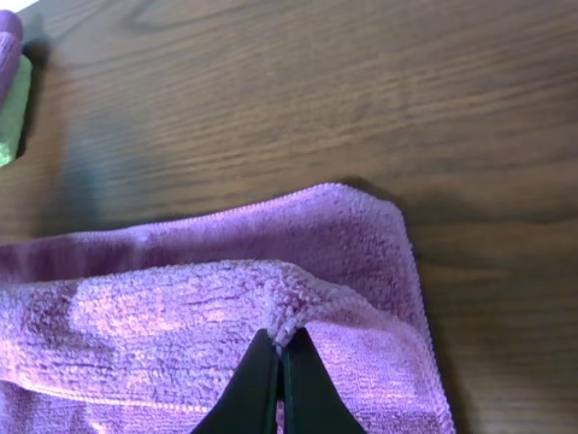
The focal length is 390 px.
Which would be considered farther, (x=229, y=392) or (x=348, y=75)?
(x=348, y=75)

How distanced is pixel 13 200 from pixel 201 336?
0.835 ft

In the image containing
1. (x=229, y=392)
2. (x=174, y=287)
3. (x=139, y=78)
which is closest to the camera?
(x=229, y=392)

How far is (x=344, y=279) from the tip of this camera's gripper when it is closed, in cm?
8.3

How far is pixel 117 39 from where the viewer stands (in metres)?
0.327

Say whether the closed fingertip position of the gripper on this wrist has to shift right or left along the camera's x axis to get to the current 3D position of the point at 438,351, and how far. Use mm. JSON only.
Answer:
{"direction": "right", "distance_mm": 64}

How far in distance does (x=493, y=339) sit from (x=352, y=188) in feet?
0.281

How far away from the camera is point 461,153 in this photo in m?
0.182

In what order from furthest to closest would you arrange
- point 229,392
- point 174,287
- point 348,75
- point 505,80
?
point 348,75 → point 505,80 → point 174,287 → point 229,392

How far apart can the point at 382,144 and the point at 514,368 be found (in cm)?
11.3

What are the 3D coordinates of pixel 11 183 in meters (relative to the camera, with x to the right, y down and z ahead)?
(-0.235, -0.028, 0.322)

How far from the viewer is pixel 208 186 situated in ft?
0.773

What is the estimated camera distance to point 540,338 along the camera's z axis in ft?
0.487

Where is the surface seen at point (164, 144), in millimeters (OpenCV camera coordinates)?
(-85, -49, 263)

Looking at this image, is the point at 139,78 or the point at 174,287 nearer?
the point at 174,287

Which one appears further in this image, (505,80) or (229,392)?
(505,80)

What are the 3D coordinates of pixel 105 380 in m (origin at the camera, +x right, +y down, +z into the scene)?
(-0.079, 0.070, 0.165)

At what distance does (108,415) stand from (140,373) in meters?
0.051

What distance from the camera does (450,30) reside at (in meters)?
0.205

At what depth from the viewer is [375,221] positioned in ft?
0.573

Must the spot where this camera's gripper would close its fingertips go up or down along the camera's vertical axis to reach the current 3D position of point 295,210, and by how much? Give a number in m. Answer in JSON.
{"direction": "up", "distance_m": 0.038}

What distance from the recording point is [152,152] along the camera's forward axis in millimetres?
265

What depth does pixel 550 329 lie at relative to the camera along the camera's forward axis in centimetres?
14.8

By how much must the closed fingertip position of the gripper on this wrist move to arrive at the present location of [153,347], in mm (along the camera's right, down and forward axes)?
(-54, 20, 67)

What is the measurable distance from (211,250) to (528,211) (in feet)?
0.477

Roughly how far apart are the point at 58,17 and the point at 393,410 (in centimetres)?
45.2

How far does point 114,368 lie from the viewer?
165mm
